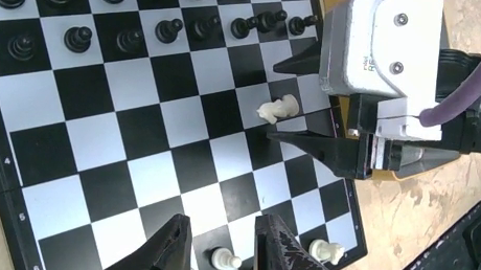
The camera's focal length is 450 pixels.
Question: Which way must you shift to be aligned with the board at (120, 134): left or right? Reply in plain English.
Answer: Easy: left.

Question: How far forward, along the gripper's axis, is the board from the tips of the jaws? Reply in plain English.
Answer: 4.8 inches from the fingertips.

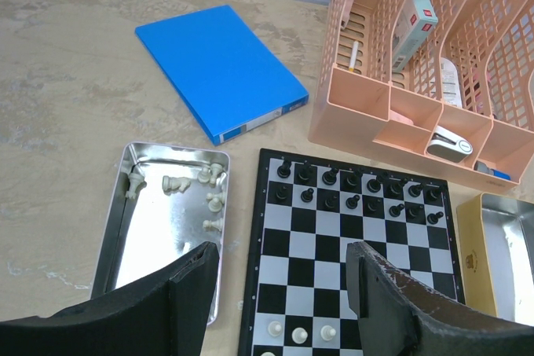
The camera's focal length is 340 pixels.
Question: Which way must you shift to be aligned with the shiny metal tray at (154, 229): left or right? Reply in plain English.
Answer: Easy: left.

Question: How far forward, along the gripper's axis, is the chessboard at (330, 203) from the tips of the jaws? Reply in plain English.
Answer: 7.7 inches from the fingertips.

